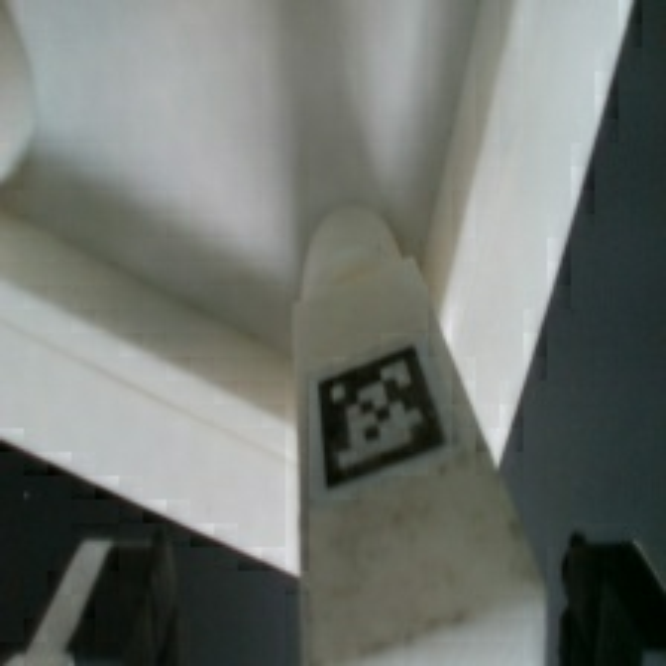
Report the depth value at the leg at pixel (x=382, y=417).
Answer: 8 cm, roughly.
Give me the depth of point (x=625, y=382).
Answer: 16 cm from the camera.
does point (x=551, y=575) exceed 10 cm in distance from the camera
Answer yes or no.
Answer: Yes
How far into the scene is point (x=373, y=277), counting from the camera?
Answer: Roughly 11 cm.
